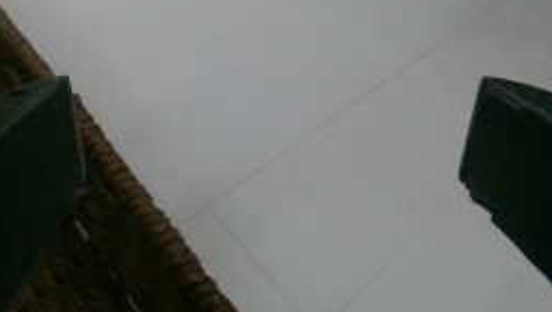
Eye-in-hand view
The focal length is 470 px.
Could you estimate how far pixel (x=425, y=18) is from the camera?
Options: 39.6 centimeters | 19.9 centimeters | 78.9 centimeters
39.6 centimeters
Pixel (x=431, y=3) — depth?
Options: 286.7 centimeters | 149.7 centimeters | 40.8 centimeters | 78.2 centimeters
40.8 centimeters
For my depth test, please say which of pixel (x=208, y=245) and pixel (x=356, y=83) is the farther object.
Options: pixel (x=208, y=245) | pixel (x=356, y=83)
pixel (x=356, y=83)
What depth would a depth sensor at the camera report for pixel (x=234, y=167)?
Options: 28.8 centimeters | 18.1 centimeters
28.8 centimeters
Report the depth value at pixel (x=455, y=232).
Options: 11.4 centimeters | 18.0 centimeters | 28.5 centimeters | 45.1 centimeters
28.5 centimeters
